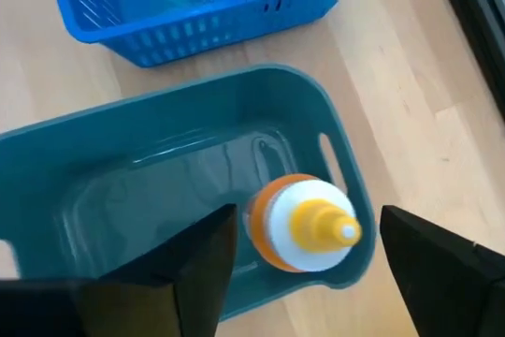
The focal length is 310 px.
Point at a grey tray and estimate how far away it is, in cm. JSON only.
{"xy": [99, 178], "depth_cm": 16.7}
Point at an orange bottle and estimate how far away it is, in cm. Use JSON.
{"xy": [302, 223], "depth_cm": 8.1}
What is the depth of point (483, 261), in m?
0.066
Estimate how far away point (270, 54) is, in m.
0.199
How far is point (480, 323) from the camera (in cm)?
6.1
